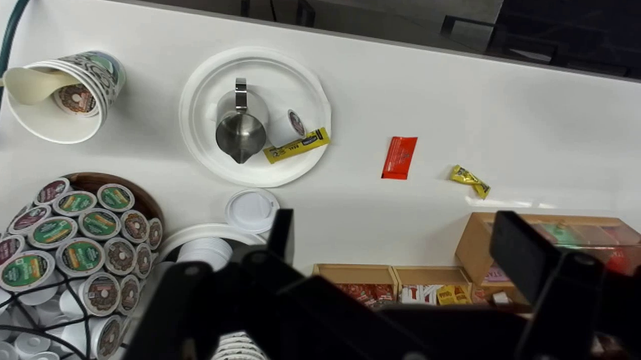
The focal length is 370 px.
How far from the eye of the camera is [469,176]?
26.57 inches

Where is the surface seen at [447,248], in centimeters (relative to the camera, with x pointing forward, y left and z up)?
(77.8, -26.8, -14.5)

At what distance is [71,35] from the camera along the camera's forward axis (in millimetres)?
478

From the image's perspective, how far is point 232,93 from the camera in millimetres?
526

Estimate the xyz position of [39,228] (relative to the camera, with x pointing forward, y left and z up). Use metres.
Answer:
(0.455, 0.344, -0.059)

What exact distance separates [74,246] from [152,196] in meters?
0.178

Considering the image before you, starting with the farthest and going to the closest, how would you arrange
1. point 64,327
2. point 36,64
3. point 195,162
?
point 195,162, point 64,327, point 36,64

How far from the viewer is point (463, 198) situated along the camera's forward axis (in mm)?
711

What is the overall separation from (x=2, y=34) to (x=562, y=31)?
5.501 ft

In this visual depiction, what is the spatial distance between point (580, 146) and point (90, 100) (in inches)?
31.37

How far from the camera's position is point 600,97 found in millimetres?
636

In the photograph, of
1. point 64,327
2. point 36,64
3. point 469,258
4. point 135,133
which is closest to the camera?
point 36,64

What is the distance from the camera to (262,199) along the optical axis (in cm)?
63.0

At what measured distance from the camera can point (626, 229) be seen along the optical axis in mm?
764

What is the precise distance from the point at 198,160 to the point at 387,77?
0.317 m

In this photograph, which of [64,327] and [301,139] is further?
[301,139]

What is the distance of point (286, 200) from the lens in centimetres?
65.3

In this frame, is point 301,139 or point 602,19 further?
point 602,19

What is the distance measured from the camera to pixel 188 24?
19.26 inches

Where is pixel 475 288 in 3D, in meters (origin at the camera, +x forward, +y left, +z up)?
(0.725, -0.305, -0.215)

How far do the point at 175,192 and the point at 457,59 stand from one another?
49.6cm

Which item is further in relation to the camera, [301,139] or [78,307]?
[301,139]

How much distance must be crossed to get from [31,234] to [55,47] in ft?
0.791
